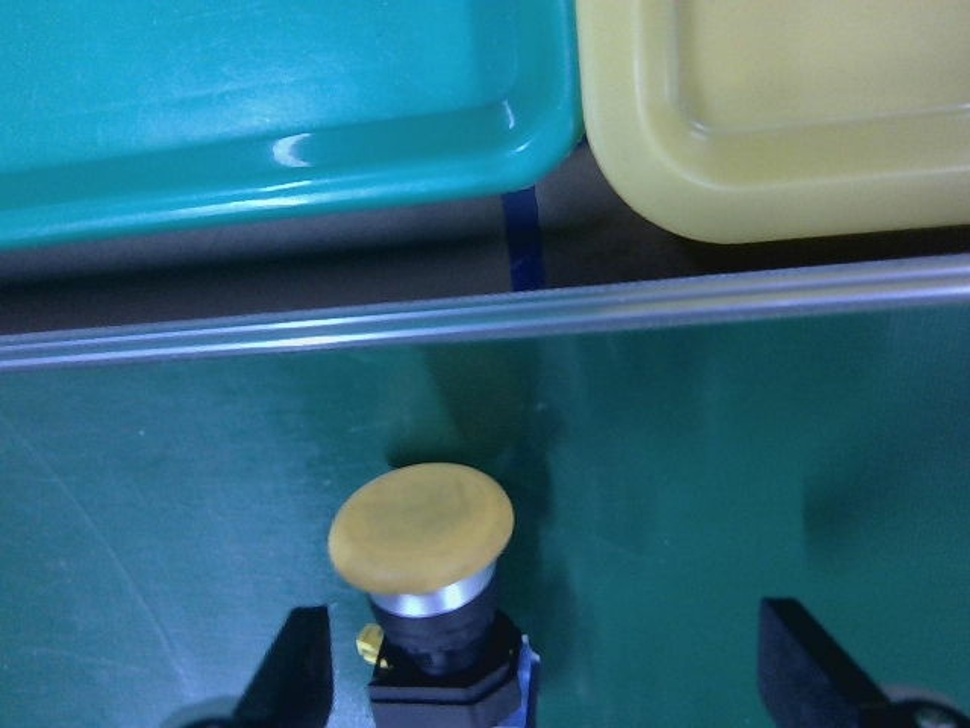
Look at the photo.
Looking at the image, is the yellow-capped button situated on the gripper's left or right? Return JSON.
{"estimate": "left"}
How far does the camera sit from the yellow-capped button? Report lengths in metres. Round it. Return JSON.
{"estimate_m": 0.15}
